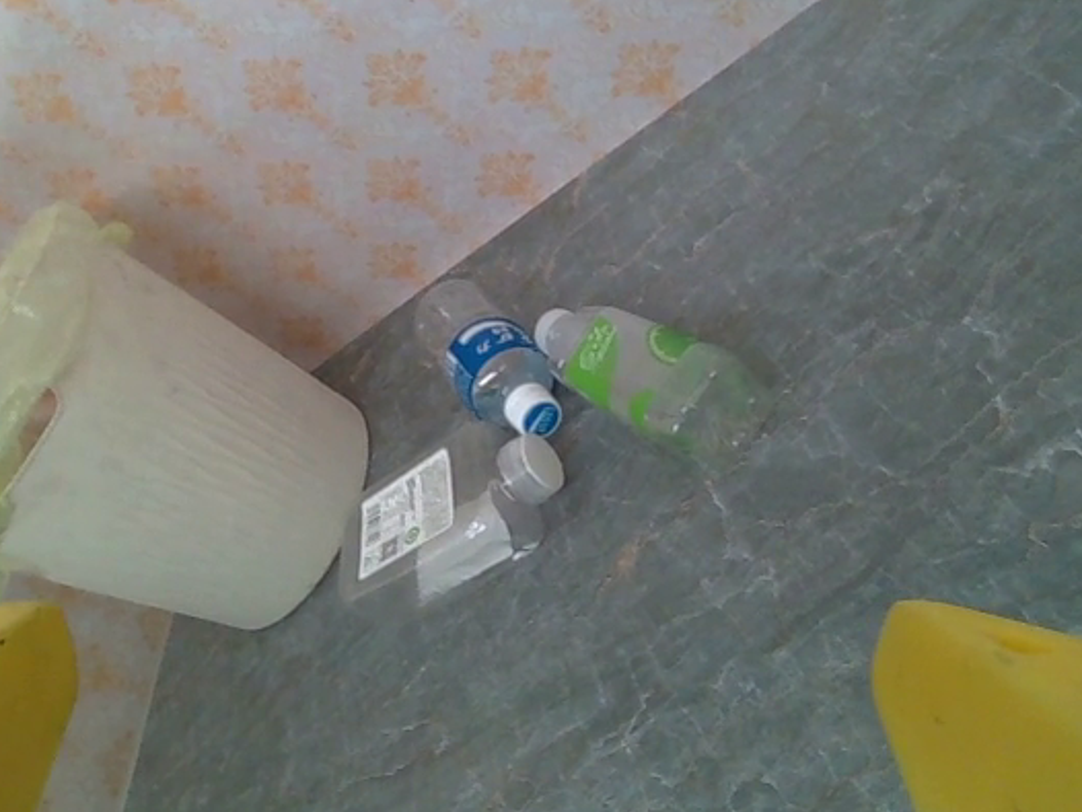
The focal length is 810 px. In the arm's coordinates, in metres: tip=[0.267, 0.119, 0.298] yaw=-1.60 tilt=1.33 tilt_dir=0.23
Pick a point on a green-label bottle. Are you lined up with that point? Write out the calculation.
Green-label bottle: pixel (648, 375)
Spot straight below the gripper: below the picture
Offset right in the picture ~ -0.094 m
Offset up in the picture ~ 0.233 m
Picture right, in the arm's axes = (cos(yaw), sin(yaw)) = (cos(-1.60), sin(-1.60)) = (-0.029, -1.000)
Picture up, in the arm's axes = (-sin(yaw), cos(yaw)) = (1.000, -0.029)
Move = offset right * picture right + offset up * picture up = -0.094 * (-0.029, -1.000) + 0.233 * (1.000, -0.029) = (0.236, 0.087) m
New position = tip + move = (0.267, 0.119) + (0.236, 0.087) = (0.503, 0.206) m
Length of the move = sqrt(0.236**2 + 0.087**2) = 0.252 m
Lined up (within 0.02 m)? 0.252 >= 0.02, so no
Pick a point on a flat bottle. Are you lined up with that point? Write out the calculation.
Flat bottle: pixel (445, 531)
Spot straight below the gripper: below the picture
Offset right in the picture ~ -0.251 m
Offset up in the picture ~ 0.211 m
Picture right, in the arm's axes = (cos(yaw), sin(yaw)) = (cos(-1.60), sin(-1.60)) = (-0.029, -1.000)
Picture up, in the arm's axes = (-sin(yaw), cos(yaw)) = (1.000, -0.029)
Move = offset right * picture right + offset up * picture up = -0.251 * (-0.029, -1.000) + 0.211 * (1.000, -0.029) = (0.218, 0.245) m
New position = tip + move = (0.267, 0.119) + (0.218, 0.245) = (0.485, 0.364) m
Length of the move = sqrt(0.218**2 + 0.245**2) = 0.328 m
Lined up (within 0.02 m)? 0.328 >= 0.02, so no
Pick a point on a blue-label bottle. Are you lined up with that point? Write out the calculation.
Blue-label bottle: pixel (482, 354)
Spot straight below the gripper: below the picture
Offset right in the picture ~ -0.205 m
Offset up in the picture ~ 0.317 m
Picture right, in the arm's axes = (cos(yaw), sin(yaw)) = (cos(-1.60), sin(-1.60)) = (-0.029, -1.000)
Picture up, in the arm's axes = (-sin(yaw), cos(yaw)) = (1.000, -0.029)
Move = offset right * picture right + offset up * picture up = -0.205 * (-0.029, -1.000) + 0.317 * (1.000, -0.029) = (0.323, 0.196) m
New position = tip + move = (0.267, 0.119) + (0.323, 0.196) = (0.590, 0.315) m
Length of the move = sqrt(0.323**2 + 0.196**2) = 0.378 m
Lined up (within 0.02 m)? 0.378 >= 0.02, so no
